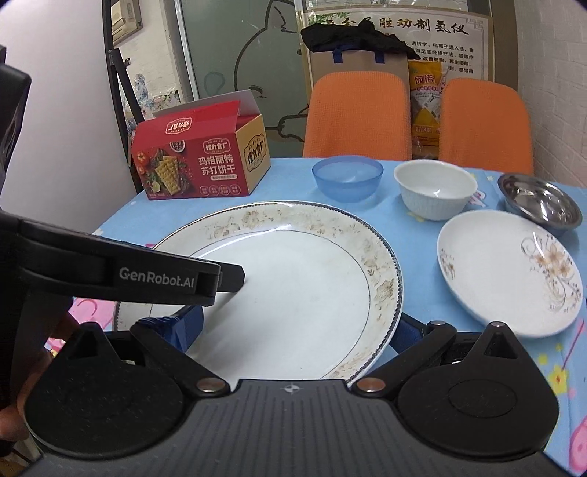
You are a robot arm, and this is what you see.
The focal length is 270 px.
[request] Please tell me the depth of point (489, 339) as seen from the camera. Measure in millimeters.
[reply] 68 millimeters
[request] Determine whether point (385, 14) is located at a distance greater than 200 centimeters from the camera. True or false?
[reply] False
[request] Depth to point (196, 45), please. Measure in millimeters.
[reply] 1310 millimeters
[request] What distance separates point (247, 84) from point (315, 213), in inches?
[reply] 59.9 inches
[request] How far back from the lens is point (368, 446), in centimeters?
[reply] 3.7 centimeters
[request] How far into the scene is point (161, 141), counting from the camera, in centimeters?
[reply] 41.4 centimeters
